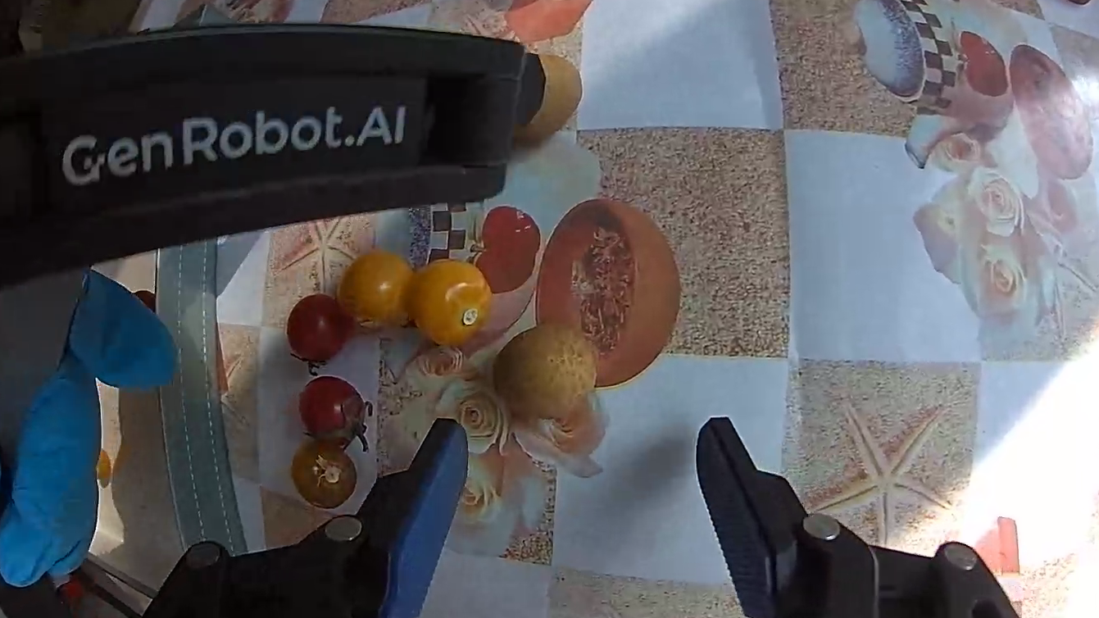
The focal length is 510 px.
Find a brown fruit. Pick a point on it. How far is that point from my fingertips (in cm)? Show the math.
Where the fingertips would meet: pixel (584, 442), depth ≈ 12.9 cm
Brown fruit: pixel (544, 370), depth ≈ 12.1 cm
Forward = object depth - fingertip depth = 12.1 - 12.9 = -0.8 cm
Right of the fingertips ≈ -1.0 cm
Down from the fingertips ≈ -2.0 cm
Total distance = √(forward² + right² + down²) = √((-0.8)² + (-1.0)² + (-2.0)²) = 2.4 cm
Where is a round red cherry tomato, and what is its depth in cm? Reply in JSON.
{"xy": [321, 325], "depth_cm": 14.7}
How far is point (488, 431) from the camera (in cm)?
14.5
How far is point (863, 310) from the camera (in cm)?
12.3
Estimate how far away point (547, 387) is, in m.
0.12
